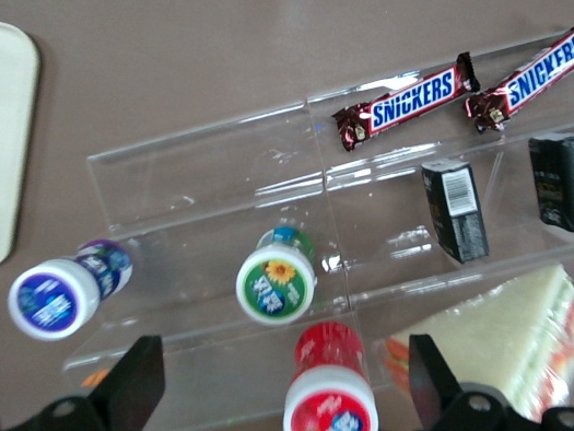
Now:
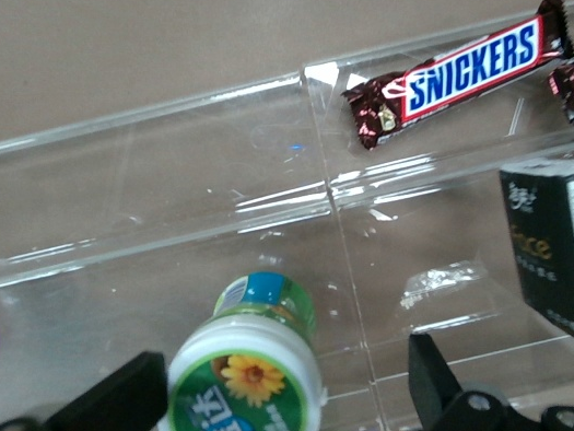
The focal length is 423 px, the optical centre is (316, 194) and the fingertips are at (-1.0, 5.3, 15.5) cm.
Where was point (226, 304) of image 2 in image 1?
[263, 243]
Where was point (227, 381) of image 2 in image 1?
[269, 273]
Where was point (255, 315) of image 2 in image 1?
[280, 244]
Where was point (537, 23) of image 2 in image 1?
[453, 71]
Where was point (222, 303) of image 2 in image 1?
[260, 243]
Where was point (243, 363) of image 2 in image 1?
[275, 264]
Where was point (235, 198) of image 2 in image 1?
[264, 183]
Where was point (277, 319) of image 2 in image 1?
[292, 246]
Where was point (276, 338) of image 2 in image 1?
[291, 253]
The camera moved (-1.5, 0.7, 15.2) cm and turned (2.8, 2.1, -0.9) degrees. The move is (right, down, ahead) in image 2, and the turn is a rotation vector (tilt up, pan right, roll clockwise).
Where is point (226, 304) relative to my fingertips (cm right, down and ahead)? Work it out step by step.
In image 1: (263, 243)
Lens distortion: small
With the camera's turn undone = (263, 243) rotated by (-2.8, -2.1, 0.9) degrees = (246, 263)
Parallax in y = 263 − 304 = -41 px
Pixels from centre = 263 − 194 = 69 px
Depth = (focal length × move down − pixels from centre × move ahead) / parallax = (423 × 0.7 − 69 × 15.2) / (-41) = (296.1 − 1048.8) / (-41) = -752.7 / (-41) = 18.4 cm
Right of the camera = (x − centre x) × depth / focal length = (226 − 316) × 18.4 / 423 = -3.9 cm
Down from the camera = (y − centre y) × depth / focal length = (304 − 194) × 18.4 / 423 = 4.8 cm
From the fingertips = (right, down, depth) − fingertips = (-3.9, 4.8, 18.4) − (-1.0, 5.3, 15.5) = (-2.9, -0.5, 2.9) cm
Would the fingertips close on that exact spot? no
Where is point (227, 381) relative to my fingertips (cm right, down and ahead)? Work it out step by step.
In image 1: (269, 273)
Lens distortion: small
With the camera's turn undone = (269, 273) rotated by (-2.8, -2.1, 0.9) degrees = (251, 294)
Parallax in y = 294 − 381 = -87 px
Pixels from centre = 294 − 194 = 100 px
Depth = (focal length × move down − pixels from centre × move ahead) / parallax = (423 × 0.7 − 100 × 15.2) / (-87) = (296.1 − 1520) / (-87) = -1223.9 / (-87) = 14.1 cm
Right of the camera = (x − centre x) × depth / focal length = (227 − 316) × 14.1 / 423 = -3.0 cm
Down from the camera = (y − centre y) × depth / focal length = (381 − 194) × 14.1 / 423 = 6.2 cm
From the fingertips = (right, down, depth) − fingertips = (-3.0, 6.2, 14.1) − (-1.0, 5.3, 15.5) = (-2.0, 0.9, -1.4) cm
Would the fingertips close on that exact spot? yes
